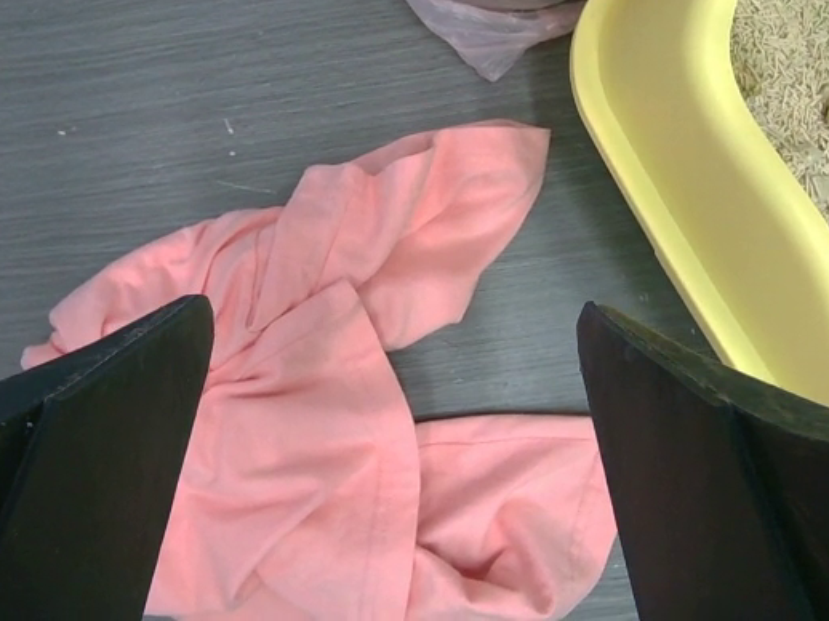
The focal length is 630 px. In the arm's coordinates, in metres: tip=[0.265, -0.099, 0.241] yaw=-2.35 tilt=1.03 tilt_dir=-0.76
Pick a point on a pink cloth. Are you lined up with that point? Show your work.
Pink cloth: at (356, 383)
Where the gripper would land if lowered vertically: (410, 324)
Gap right in the image ~ -0.029 m
Gap up in the image ~ -0.032 m
Image right, in the arm's axes = (cos(yaw), sin(yaw)) = (cos(-2.35), sin(-2.35)) = (-0.703, -0.711)
Image up, in the arm's axes = (-sin(yaw), cos(yaw)) = (0.711, -0.703)
Move = gap right * image right + gap up * image up = -0.029 * (-0.703, -0.711) + (-0.032) * (0.711, -0.703) = (-0.002, 0.043) m
Target = tip + move = (0.265, -0.099) + (-0.002, 0.043) = (0.263, -0.056) m
Length of the move = sqrt((-0.002)**2 + 0.043**2) = 0.043 m
Lined up (within 0.02 m)? 0.043 >= 0.02, so no
